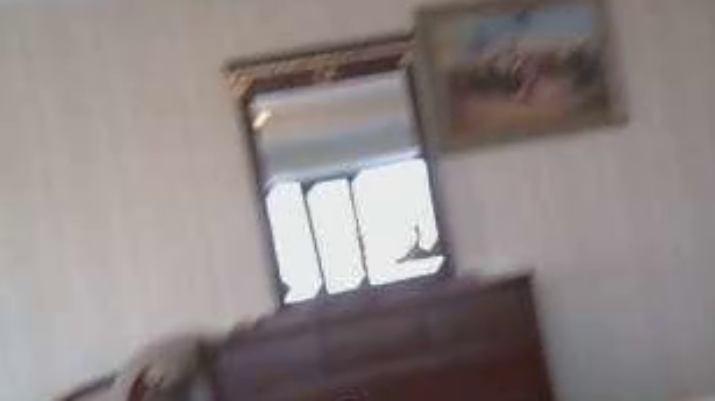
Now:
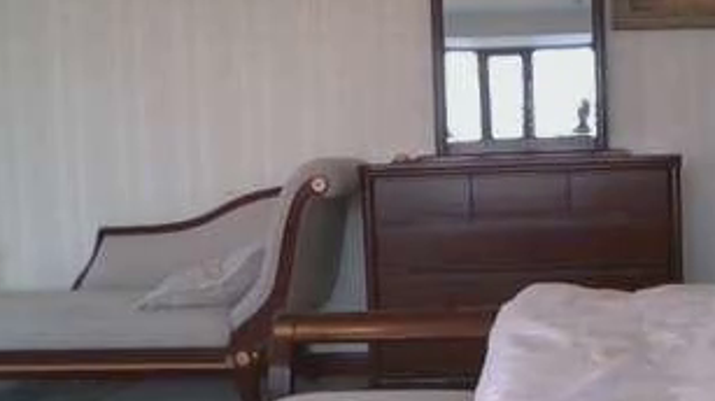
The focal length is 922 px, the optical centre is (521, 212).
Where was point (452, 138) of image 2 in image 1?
[289, 293]
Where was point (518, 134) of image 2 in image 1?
[360, 276]
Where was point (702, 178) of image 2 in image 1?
[553, 293]
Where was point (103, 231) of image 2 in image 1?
out of view
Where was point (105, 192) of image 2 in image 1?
out of view
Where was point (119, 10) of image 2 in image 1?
out of view
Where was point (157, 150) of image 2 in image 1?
out of view
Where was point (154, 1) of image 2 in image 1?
out of view
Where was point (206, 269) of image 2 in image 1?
out of view
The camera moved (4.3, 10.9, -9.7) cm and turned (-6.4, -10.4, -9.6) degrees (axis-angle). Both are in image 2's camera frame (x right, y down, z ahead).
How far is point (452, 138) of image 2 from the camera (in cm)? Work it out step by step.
Same point in image 1: (289, 293)
Lens distortion: small
With the camera's turn undone = (289, 293) rotated by (6.4, 10.4, 9.6) degrees = (459, 164)
Shift in y = 164 − 138 = 26 px
Pixels from centre = 164 − 212 = -48 px
Depth = (focal length × move down − pixels from centre × move ahead) / shift = (922 × 10.9 − (-48) × (-9.7)) / 26 = (10049.8 − 465.6) / 26 = 9584.2 / 26 = 368.6 cm
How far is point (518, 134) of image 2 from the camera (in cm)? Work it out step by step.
Same point in image 1: (360, 276)
Lens distortion: small
With the camera's turn undone = (360, 276) rotated by (6.4, 10.4, 9.6) degrees = (529, 159)
Shift in y = 159 − 134 = 25 px
Pixels from centre = 159 − 212 = -53 px
Depth = (focal length × move down − pixels from centre × move ahead) / shift = (922 × 10.9 − (-53) × (-9.7)) / 25 = (10049.8 − 514.1) / 25 = 9535.7 / 25 = 381.4 cm
